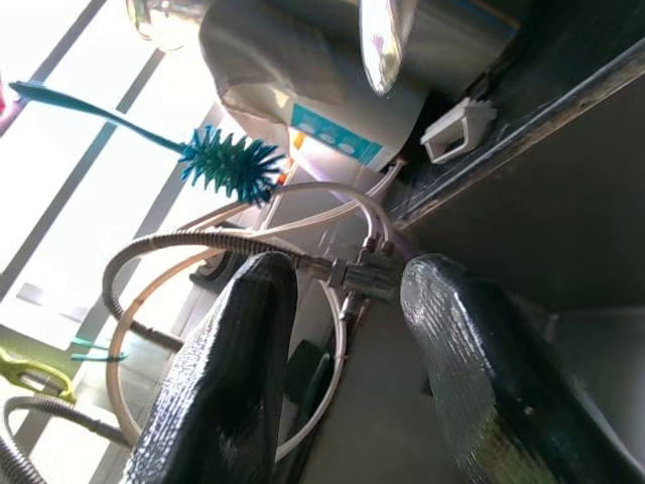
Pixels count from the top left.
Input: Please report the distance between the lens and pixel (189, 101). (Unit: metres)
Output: In this image, the depth of pixel (189, 101) is roughly 0.603m.
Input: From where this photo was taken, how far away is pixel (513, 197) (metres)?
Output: Measured from the camera, pixel (513, 197) is 0.296m away.
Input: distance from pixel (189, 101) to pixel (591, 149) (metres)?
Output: A string stretched from pixel (189, 101) to pixel (591, 149) would measure 0.537m.
